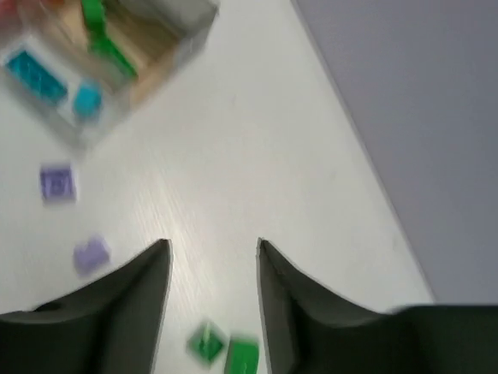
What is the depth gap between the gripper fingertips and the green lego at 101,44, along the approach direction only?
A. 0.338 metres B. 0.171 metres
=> A
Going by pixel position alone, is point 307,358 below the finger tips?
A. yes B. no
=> A
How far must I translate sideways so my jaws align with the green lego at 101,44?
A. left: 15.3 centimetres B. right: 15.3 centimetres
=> A
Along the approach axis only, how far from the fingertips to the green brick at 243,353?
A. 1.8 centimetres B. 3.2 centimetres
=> B
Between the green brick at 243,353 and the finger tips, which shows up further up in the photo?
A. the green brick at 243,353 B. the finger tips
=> B
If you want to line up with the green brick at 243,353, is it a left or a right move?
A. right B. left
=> A
